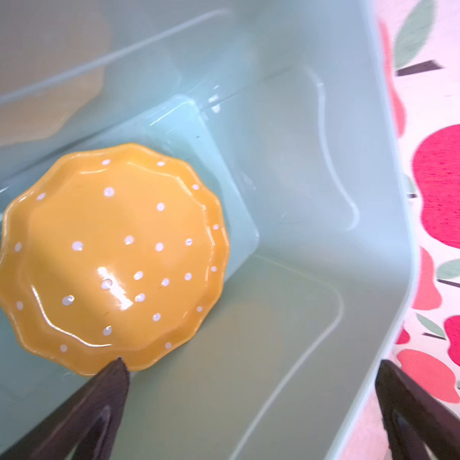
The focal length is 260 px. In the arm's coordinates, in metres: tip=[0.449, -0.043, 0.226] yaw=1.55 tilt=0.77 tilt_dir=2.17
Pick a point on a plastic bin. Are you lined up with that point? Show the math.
Plastic bin: pixel (245, 87)
Spot straight below the gripper: (122, 276)
Error right in the image ≈ 0.082 m
Error up in the image ≈ 0.157 m
Image right, in the arm's axes = (cos(yaw), sin(yaw)) = (cos(1.55), sin(1.55)) = (0.021, 1.000)
Image up, in the arm's axes = (-sin(yaw), cos(yaw)) = (-1.000, 0.021)
Move = error right × image right + error up × image up = 0.082 × (0.021, 1.000) + 0.157 × (-1.000, 0.021) = (-0.155, 0.085) m
New position = tip + move = (0.449, -0.043) + (-0.155, 0.085) = (0.294, 0.042) m
Length of the move = √((-0.155)² + 0.085²) = 0.177 m
Lined up (within 0.02 m)? 0.177 ≥ 0.02, so no
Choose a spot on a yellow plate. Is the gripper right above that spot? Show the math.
Yellow plate: pixel (107, 278)
Spot straight below the gripper: (122, 276)
Error right in the image ≈ -0.013 m
Error up in the image ≈ 0.001 m
Image right, in the arm's axes = (cos(yaw), sin(yaw)) = (cos(1.55), sin(1.55)) = (0.021, 1.000)
Image up, in the arm's axes = (-sin(yaw), cos(yaw)) = (-1.000, 0.021)
Move = error right × image right + error up × image up = -0.013 × (0.021, 1.000) + 0.001 × (-1.000, 0.021) = (-0.001, -0.013) m
New position = tip + move = (0.449, -0.043) + (-0.001, -0.013) = (0.448, -0.056) m
Length of the move = √((-0.001)² + (-0.013)²) = 0.013 m
Lined up (within 0.02 m)? 0.013 < 0.02, so yes
